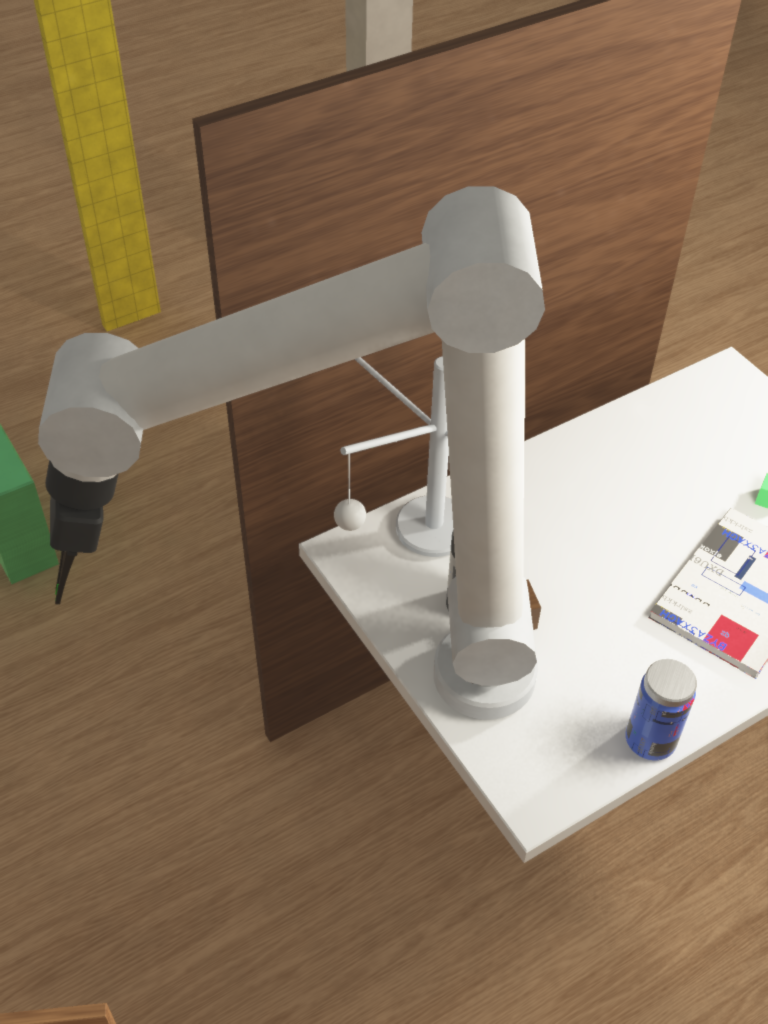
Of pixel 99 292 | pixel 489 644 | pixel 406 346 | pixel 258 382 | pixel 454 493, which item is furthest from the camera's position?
pixel 99 292

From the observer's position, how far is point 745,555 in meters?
1.66

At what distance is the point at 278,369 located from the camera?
1118 mm

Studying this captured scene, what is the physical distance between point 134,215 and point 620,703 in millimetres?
1918

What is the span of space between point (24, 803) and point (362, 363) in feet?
3.83

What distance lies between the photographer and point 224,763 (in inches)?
91.24

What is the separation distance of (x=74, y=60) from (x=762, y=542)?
1.79 m

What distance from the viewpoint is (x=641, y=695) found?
140.3cm

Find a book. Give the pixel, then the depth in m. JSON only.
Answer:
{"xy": [724, 595], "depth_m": 1.616}

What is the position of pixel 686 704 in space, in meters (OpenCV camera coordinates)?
(0.344, 0.219, 1.387)

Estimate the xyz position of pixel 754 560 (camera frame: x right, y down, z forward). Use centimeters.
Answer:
(50.3, 6.6, 165.6)

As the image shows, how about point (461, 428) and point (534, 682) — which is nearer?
point (461, 428)

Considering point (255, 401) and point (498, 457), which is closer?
point (498, 457)

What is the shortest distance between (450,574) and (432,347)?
416 mm

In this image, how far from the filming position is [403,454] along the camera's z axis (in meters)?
1.96

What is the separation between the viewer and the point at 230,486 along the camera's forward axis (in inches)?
109.50

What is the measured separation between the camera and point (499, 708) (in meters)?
1.49

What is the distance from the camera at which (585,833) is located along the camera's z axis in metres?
2.23
